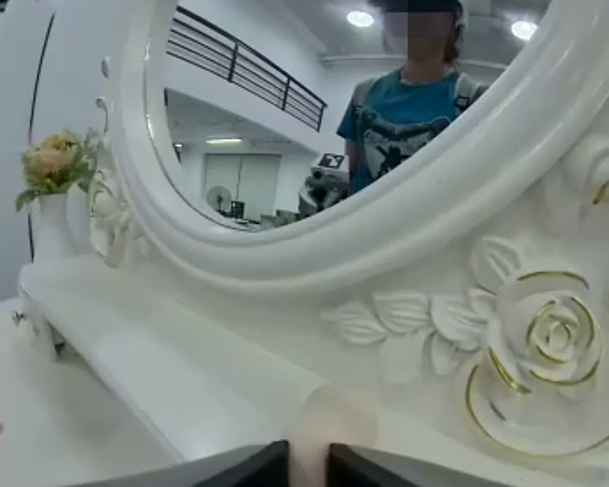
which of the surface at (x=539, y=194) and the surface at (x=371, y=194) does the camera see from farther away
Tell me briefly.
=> Looks like the surface at (x=371, y=194).
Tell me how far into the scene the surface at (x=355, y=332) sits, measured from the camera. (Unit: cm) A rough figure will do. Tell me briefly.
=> 17cm or so.
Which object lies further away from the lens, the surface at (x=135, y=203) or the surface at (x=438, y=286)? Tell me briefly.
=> Looks like the surface at (x=135, y=203).
